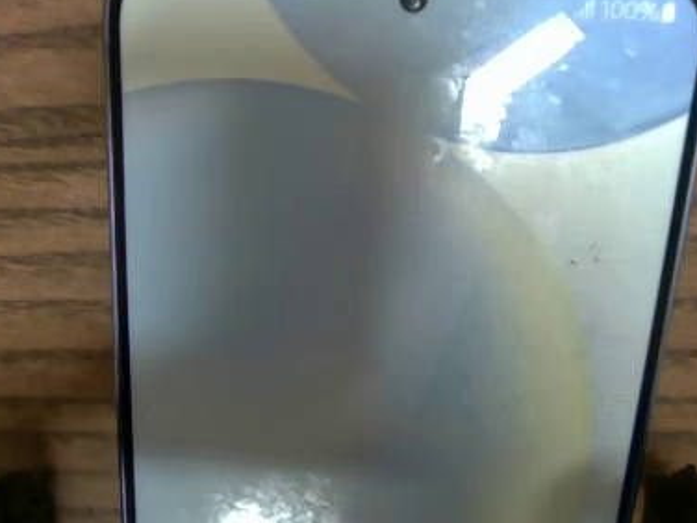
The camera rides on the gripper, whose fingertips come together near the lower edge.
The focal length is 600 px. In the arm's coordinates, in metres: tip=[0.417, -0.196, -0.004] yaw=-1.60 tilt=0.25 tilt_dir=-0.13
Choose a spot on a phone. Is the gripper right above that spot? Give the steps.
Phone: at (405, 134)
Going straight down, the gripper lands at: (329, 507)
Error right in the picture ≈ 0.009 m
Error up in the picture ≈ 0.056 m
Picture right, in the arm's axes = (cos(yaw), sin(yaw)) = (cos(-1.60), sin(-1.60)) = (-0.029, -1.000)
Picture up, in the arm's axes = (-sin(yaw), cos(yaw)) = (1.000, -0.029)
Move = error right · picture right + error up · picture up = 0.009 · (-0.029, -1.000) + 0.056 · (1.000, -0.029) = (0.056, -0.011) m
Target = tip + move = (0.417, -0.196) + (0.056, -0.011) = (0.473, -0.207) m
Length of the move = √(0.056² + (-0.011)²) = 0.057 m
Lined up (within 0.02 m)? 0.057 ≥ 0.02, so no
